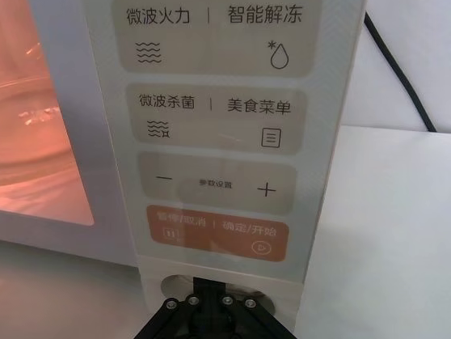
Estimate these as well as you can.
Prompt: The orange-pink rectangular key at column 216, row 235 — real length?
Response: About 59 mm.

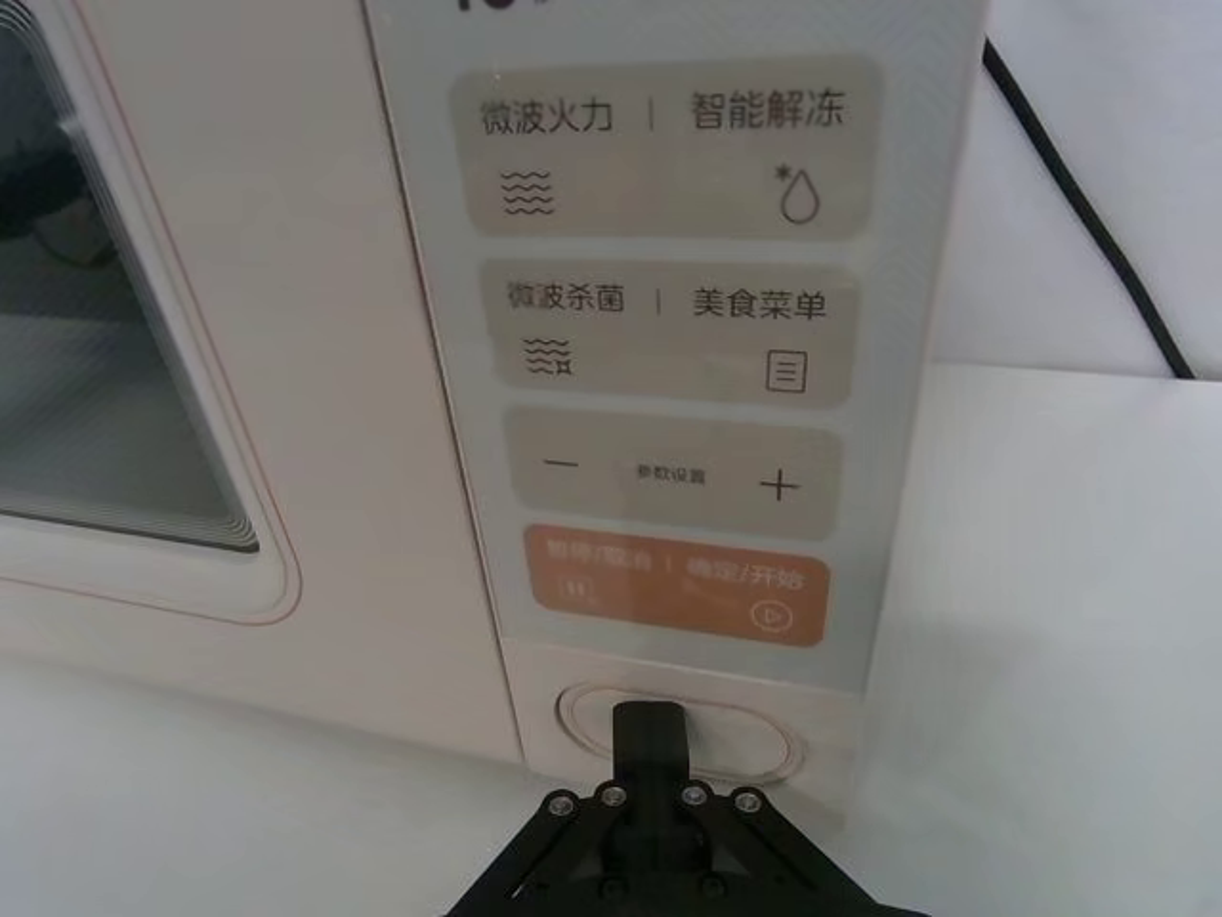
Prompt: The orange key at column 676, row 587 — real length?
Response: About 58 mm.

